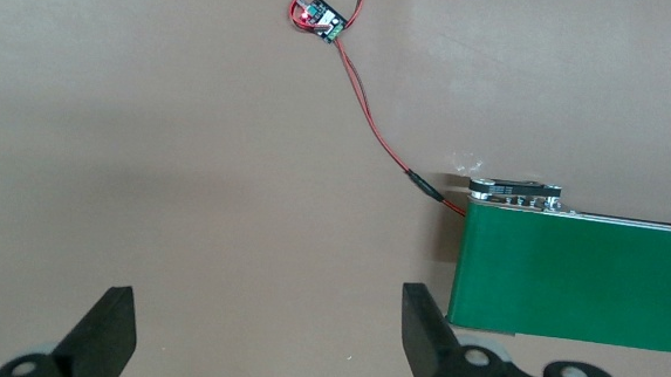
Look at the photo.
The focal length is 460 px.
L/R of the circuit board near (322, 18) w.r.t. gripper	Right
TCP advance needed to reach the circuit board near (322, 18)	39.9 centimeters
